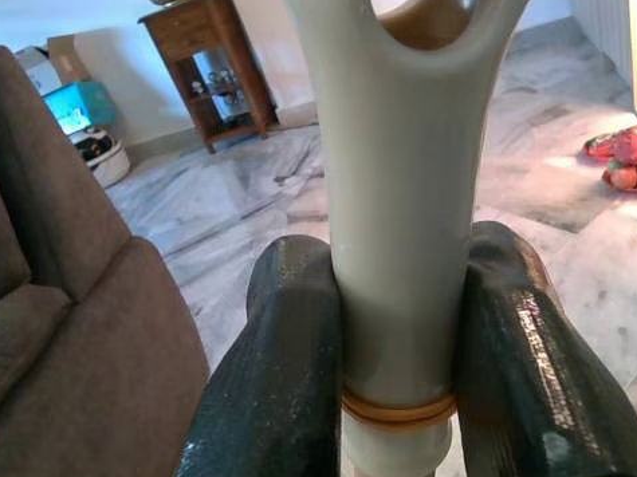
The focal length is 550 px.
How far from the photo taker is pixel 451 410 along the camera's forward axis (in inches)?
3.70

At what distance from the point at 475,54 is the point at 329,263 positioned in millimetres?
39

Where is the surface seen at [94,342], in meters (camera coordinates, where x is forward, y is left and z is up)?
(0.867, 0.343, -0.159)

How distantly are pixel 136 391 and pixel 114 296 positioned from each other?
161 mm

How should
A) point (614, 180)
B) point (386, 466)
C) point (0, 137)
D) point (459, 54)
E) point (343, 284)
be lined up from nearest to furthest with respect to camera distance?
point (459, 54), point (343, 284), point (386, 466), point (0, 137), point (614, 180)

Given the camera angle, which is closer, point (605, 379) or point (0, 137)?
point (605, 379)

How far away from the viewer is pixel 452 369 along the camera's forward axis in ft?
0.28

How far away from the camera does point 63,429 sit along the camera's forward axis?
2.658 ft

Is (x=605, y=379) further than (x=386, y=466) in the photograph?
No

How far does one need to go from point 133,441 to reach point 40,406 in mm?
167

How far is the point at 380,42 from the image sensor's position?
60 millimetres

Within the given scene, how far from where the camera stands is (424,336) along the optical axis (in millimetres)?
81

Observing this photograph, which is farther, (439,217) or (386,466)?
(386,466)

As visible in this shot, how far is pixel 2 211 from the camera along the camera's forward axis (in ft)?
2.74

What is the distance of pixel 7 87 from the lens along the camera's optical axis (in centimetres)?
85.6

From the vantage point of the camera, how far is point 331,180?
0.08 metres

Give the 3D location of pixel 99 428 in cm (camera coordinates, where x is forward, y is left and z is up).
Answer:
(85.0, 32.7, -28.5)

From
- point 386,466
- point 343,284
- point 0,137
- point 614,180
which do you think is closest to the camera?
point 343,284

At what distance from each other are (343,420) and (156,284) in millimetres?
972

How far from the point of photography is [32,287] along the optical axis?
84.6 centimetres

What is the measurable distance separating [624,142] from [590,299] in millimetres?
465

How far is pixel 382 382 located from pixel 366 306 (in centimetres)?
1.5

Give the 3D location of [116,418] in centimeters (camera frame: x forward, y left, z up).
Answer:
(87.8, 31.4, -28.1)
